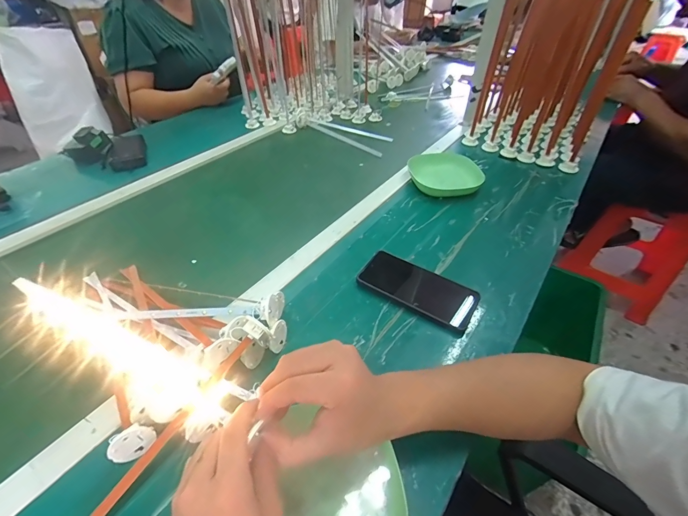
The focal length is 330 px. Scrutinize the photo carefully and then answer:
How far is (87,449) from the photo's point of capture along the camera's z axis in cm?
33.7

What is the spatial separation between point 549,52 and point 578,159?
0.359 m

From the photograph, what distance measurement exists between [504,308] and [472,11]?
92.94 inches

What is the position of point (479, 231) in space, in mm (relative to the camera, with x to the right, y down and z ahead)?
(241, -46, 588)

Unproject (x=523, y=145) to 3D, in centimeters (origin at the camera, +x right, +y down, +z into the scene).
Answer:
(45.7, -28.6, 84.4)

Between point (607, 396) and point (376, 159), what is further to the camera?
point (376, 159)

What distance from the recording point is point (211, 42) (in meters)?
1.202

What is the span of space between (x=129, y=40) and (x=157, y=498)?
4.125 ft

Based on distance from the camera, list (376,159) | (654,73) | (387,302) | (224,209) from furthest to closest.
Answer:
(654,73), (376,159), (224,209), (387,302)

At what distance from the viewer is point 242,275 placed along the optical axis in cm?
66.7

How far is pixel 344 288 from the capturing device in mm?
486

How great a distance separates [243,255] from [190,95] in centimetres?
70.9

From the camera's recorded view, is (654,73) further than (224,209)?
Yes

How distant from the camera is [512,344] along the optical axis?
16.86 inches

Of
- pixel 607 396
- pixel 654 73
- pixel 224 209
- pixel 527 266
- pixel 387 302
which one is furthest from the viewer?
pixel 654 73

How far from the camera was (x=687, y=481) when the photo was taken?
0.798ft

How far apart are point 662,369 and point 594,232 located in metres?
0.561

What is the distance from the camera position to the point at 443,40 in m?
1.922

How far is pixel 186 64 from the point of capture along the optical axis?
1.130 meters

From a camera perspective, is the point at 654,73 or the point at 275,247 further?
the point at 654,73

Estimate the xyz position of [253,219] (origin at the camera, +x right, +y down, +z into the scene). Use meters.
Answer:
(-0.181, -0.075, 0.660)

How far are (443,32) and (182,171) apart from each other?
1.841 metres

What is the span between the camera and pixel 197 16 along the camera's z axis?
3.916 feet
